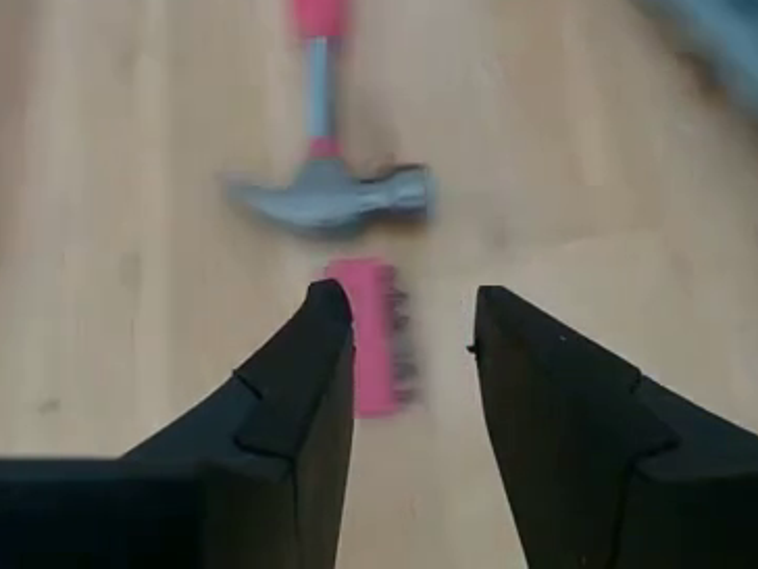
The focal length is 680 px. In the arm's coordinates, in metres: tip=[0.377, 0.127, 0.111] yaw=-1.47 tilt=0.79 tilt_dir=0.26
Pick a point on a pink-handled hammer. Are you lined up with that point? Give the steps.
Pink-handled hammer: at (330, 203)
Where the gripper would land if lowered straight down: (454, 409)
Error right in the image ≈ -0.037 m
Error up in the image ≈ 0.065 m
Image right, in the arm's axes = (cos(yaw), sin(yaw)) = (cos(-1.47), sin(-1.47)) = (0.101, -0.995)
Image up, in the arm's axes = (-sin(yaw), cos(yaw)) = (0.995, 0.101)
Move = error right · image right + error up · image up = -0.037 · (0.101, -0.995) + 0.065 · (0.995, 0.101) = (0.061, 0.043) m
New position = tip + move = (0.377, 0.127) + (0.061, 0.043) = (0.438, 0.170) m
Distance to move = √(0.061² + 0.043²) = 0.075 m
Lined up (within 0.02 m)? 0.075 ≥ 0.02, so no
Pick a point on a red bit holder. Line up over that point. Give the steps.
Red bit holder: at (386, 369)
Where the gripper would land if lowered straight down: (454, 409)
Error right in the image ≈ -0.020 m
Error up in the image ≈ 0.011 m
Image right, in the arm's axes = (cos(yaw), sin(yaw)) = (cos(-1.47), sin(-1.47)) = (0.101, -0.995)
Image up, in the arm's axes = (-sin(yaw), cos(yaw)) = (0.995, 0.101)
Move = error right · image right + error up · image up = -0.020 · (0.101, -0.995) + 0.011 · (0.995, 0.101) = (0.009, 0.021) m
New position = tip + move = (0.377, 0.127) + (0.009, 0.021) = (0.386, 0.148) m
Distance to move = √(0.009² + 0.021²) = 0.023 m
Lined up before moving (within 0.02 m)? 0.023 ≥ 0.02, so no
